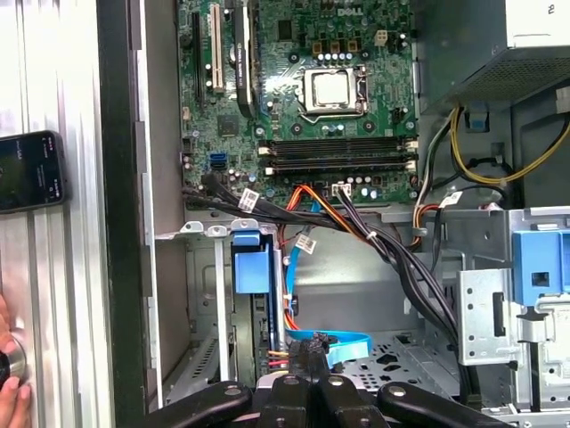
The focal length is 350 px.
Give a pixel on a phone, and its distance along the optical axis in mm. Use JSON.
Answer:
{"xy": [31, 170], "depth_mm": 368}

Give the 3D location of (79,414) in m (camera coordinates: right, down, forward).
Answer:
(-0.227, 0.216, 0.384)

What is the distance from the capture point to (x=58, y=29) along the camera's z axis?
0.381 metres

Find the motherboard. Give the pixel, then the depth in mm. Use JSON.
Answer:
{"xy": [303, 89], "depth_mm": 366}

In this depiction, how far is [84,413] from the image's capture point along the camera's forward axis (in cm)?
38.4

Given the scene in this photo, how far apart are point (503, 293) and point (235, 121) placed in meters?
0.280

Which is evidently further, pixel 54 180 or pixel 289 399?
pixel 54 180

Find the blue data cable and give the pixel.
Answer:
(337, 346)

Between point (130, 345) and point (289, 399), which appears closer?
point (289, 399)

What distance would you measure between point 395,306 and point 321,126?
0.210m

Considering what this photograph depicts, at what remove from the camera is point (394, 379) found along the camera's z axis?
295 mm

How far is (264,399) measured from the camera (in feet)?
0.362

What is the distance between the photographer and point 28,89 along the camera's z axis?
1.247 feet

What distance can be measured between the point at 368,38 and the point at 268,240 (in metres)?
0.259

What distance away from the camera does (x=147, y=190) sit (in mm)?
215

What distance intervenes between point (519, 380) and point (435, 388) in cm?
5.9

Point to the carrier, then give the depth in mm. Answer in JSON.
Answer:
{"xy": [250, 262], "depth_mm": 227}

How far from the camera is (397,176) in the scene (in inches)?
14.50

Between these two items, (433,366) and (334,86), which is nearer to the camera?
(433,366)

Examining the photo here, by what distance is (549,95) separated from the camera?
322 millimetres

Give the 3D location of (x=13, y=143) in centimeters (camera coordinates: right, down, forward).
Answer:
(-28.7, -7.9, 36.9)
